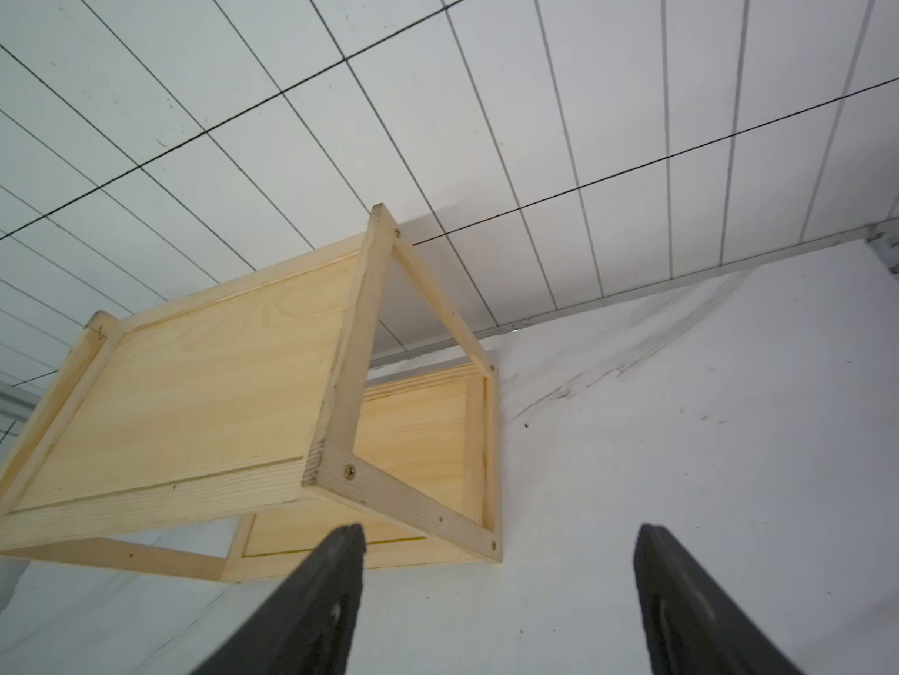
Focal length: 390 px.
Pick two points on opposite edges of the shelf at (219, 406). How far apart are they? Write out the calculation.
True size ≈ 28.9 cm
Endpoints: (211, 288), (233, 582)
Size in the image = √((233 − 211)² + (582 − 288)²) = 295 px
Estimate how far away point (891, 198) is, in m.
0.365
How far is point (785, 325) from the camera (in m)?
0.365
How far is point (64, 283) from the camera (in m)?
0.437
